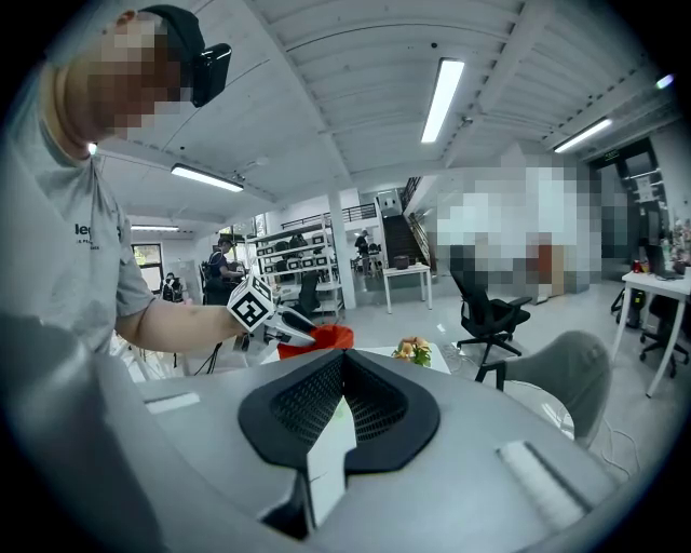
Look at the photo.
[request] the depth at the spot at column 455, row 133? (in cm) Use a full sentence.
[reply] The spot at column 455, row 133 has a depth from the camera of 191.6 cm.
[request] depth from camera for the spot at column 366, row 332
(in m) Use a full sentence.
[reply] From where the picture was taken, the spot at column 366, row 332 is about 2.384 m away.
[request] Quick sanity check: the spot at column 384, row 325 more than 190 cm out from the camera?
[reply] yes
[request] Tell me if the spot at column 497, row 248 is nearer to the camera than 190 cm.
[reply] no
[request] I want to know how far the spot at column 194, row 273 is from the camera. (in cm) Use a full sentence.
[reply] The spot at column 194, row 273 sits 419.7 cm from the camera.
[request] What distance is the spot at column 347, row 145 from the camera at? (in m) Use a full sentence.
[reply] The estimated depth of the spot at column 347, row 145 from the camera is 2.267 m.
